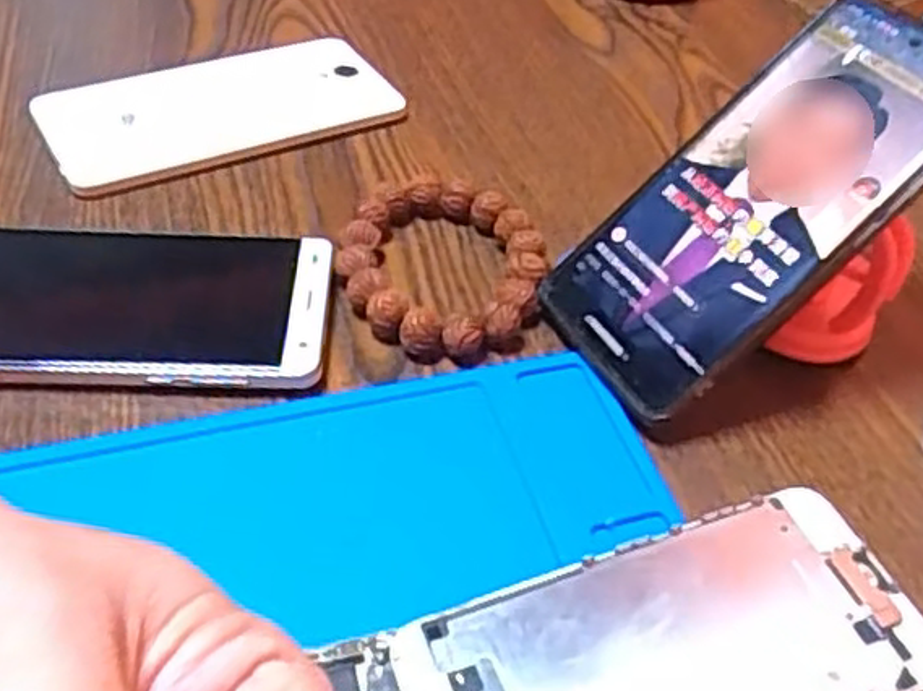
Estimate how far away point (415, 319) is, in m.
0.37
